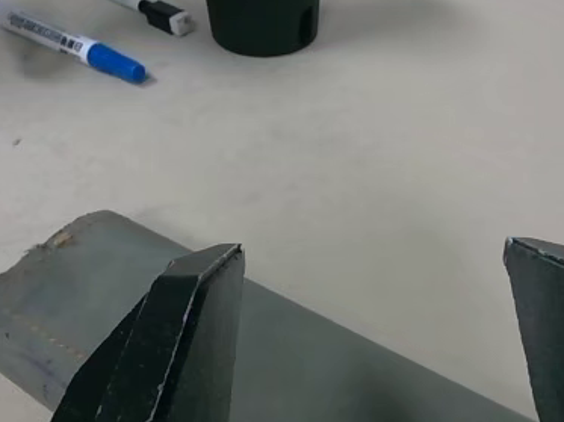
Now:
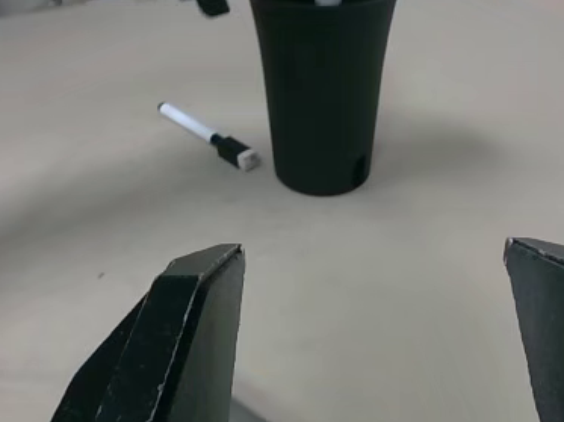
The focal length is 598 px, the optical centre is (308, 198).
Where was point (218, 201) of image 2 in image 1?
[148, 66]
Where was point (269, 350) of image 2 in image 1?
[209, 207]
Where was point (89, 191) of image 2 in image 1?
out of view
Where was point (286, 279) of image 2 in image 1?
[227, 138]
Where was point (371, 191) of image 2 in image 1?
[320, 52]
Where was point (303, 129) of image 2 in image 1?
out of view
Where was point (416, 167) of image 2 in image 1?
[368, 30]
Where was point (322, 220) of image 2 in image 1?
[266, 81]
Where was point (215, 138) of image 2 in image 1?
[143, 4]
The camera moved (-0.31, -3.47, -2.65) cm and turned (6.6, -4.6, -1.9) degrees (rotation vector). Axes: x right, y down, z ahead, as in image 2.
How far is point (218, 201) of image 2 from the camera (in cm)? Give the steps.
Same point in image 1: (148, 66)
Lens distortion: small
Without the rotation = (148, 66) rotated by (-6.6, 4.6, 1.9) degrees = (204, 134)
Disparity in y = 134 − 201 = -67 px
Pixels from centre = 134 − 198 = -64 px
Depth = (focal length × move down − pixels from centre × move ahead) / disparity = (598 × (-3.47) − (-64) × (-2.65)) / (-67) = (-2075.06 − 169.6) / (-67) = -2244.66 / (-67) = 33.5 cm
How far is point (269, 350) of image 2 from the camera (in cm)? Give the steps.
Same point in image 1: (209, 207)
Lens distortion: small
Without the rotation = (209, 207) rotated by (-6.6, 4.6, 1.9) degrees = (256, 273)
Disparity in y = 273 − 350 = -77 px
Pixels from centre = 273 − 198 = 75 px
Depth = (focal length × move down − pixels from centre × move ahead) / disparity = (598 × (-3.47) − 75 × (-2.65)) / (-77) = (-2075.06 − (-198.75)) / (-77) = -1876.31 / (-77) = 24.4 cm
